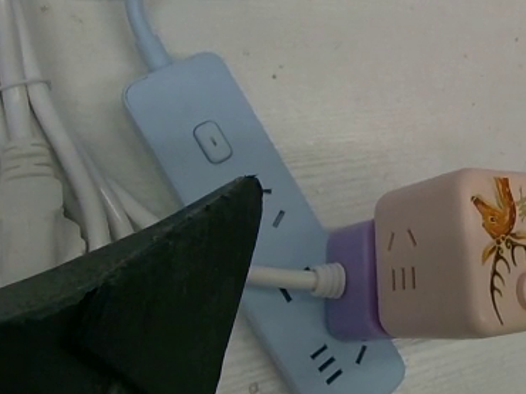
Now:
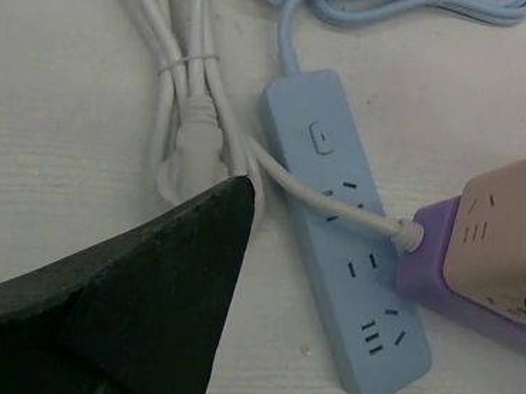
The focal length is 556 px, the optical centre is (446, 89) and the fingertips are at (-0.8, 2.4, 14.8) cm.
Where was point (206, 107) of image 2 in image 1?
[34, 153]
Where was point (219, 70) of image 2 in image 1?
[51, 93]
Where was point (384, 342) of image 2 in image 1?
[342, 364]
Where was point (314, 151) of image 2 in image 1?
[206, 161]
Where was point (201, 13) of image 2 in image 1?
[11, 20]
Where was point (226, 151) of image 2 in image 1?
[74, 203]
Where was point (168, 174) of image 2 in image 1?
out of view
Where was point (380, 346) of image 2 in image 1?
[338, 371]
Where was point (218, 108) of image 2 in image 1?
[54, 147]
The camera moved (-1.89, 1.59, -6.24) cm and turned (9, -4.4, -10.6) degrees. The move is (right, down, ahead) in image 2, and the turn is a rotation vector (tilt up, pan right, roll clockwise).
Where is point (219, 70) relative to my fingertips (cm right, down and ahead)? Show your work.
In image 1: (51, 93)
Lens distortion: small
Corrected for the turn = (51, 93) rotated by (-9, 4.4, 10.6) degrees = (109, 112)
Parallax in x = 109 - 219 = -110 px
Pixels from centre = 109 - 446 = -337 px
Depth = (focal length * move right - pixels from centre * move ahead) / parallax = (556 * (-1.89) - (-337) * (-6.24)) / (-110) = (-1050.84 - 2102.88) / (-110) = -3153.72 / (-110) = 28.7 cm
Right of the camera = (x - centre x) * depth / focal length = (219 - 446) * 28.7 / 556 = -11.7 cm
Down from the camera = (y - centre y) * depth / focal length = (70 - 89) * 28.7 / 556 = -1.0 cm
Offset = (right, down, depth) - fingertips = (-11.7, -1.0, 28.7) - (-0.8, 2.4, 14.8) = (-10.9, -3.4, 13.9) cm
If I closed now, would that point be between the fingertips? no
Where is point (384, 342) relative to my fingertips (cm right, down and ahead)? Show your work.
In image 1: (342, 364)
Lens distortion: small
Corrected for the turn = (342, 364) rotated by (-9, 4.4, 10.6) degrees = (317, 454)
Parallax in y = 454 - 342 = 112 px
Pixels from centre = 454 - 89 = 365 px
Depth = (focal length * move down - pixels from centre * move ahead) / parallax = (556 * 1.59 - 365 * (-6.24)) / 112 = (884.04 - (-2277.6)) / 112 = 3161.64 / 112 = 28.2 cm
Right of the camera = (x - centre x) * depth / focal length = (384 - 446) * 28.2 / 556 = -3.1 cm
Down from the camera = (y - centre y) * depth / focal length = (342 - 89) * 28.2 / 556 = 12.8 cm
Offset = (right, down, depth) - fingertips = (-3.1, 12.8, 28.2) - (-0.8, 2.4, 14.8) = (-2.3, 10.4, 13.4) cm
If I closed now, would that point be between the fingertips? no
